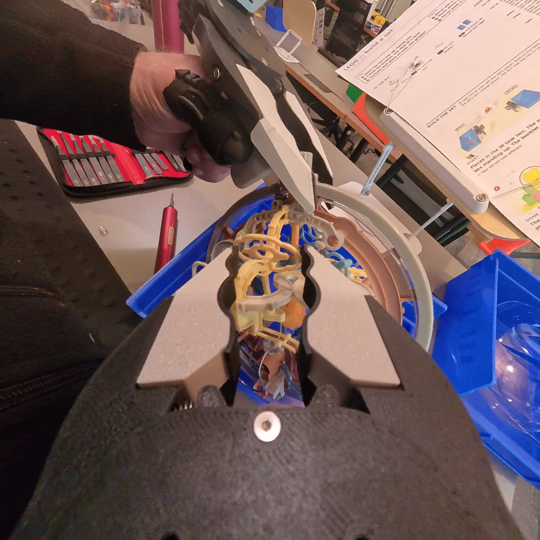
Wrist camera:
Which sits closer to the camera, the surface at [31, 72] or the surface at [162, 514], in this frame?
surface at [162, 514]
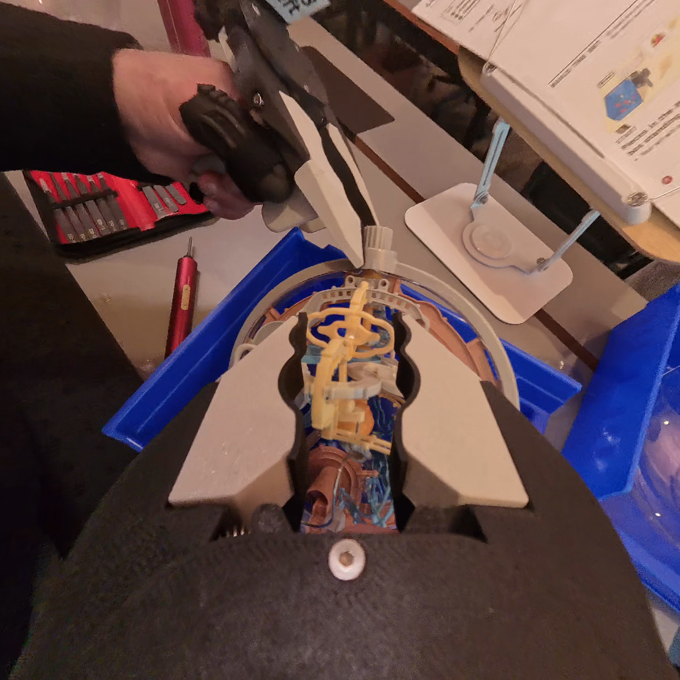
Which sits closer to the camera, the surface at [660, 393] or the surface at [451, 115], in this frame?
surface at [660, 393]
